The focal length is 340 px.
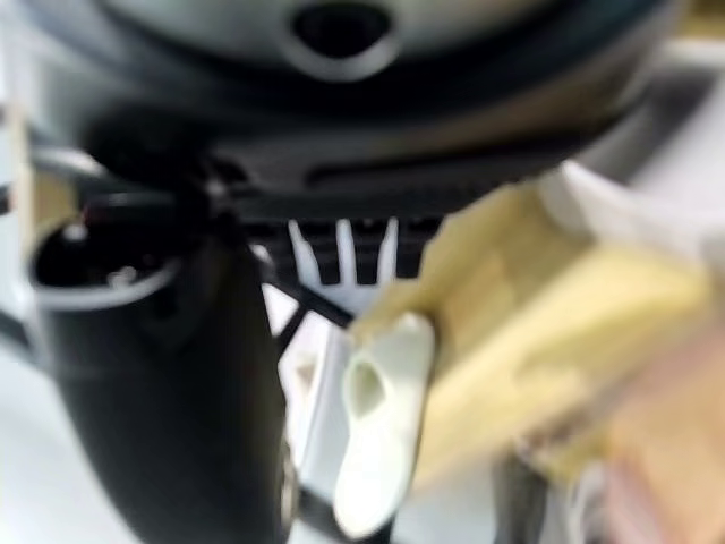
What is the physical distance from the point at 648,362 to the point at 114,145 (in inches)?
9.57

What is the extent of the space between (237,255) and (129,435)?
3.9 cm

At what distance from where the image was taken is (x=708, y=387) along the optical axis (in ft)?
0.789

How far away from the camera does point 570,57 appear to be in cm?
4.2

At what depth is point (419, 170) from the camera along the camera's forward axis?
59mm

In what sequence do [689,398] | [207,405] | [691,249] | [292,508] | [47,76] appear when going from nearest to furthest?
[47,76]
[207,405]
[292,508]
[691,249]
[689,398]

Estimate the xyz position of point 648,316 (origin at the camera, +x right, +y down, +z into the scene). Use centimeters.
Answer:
(16.0, 1.8, 18.7)

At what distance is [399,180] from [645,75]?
38 mm

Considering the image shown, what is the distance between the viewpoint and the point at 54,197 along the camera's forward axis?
0.068m

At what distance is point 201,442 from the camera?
0.228ft

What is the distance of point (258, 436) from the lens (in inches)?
3.19

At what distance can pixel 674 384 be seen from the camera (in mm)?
243

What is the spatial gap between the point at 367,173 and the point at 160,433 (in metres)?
0.062

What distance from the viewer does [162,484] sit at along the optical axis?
70 mm

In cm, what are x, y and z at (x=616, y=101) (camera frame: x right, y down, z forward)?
(3.7, -2.6, 4.8)

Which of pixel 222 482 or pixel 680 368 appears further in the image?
pixel 680 368

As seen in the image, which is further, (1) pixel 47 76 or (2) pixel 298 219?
(2) pixel 298 219

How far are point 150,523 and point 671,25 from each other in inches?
4.92

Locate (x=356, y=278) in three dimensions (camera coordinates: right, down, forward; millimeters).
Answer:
(-2, -3, 141)

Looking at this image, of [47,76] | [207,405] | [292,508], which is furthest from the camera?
[292,508]

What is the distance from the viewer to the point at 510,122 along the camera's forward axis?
0.049 meters

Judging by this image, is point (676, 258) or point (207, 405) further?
point (676, 258)
